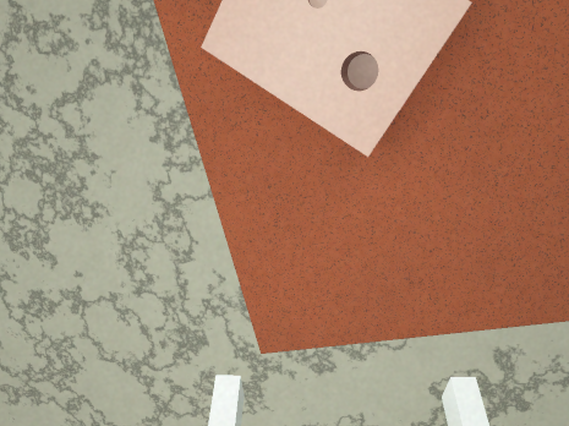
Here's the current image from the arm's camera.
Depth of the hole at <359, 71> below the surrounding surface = 5.0 cm
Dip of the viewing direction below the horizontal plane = 69°
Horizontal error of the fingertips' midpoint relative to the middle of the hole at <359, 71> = 8.6 cm
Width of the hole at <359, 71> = 2.6 cm
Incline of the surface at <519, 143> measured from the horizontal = 0°
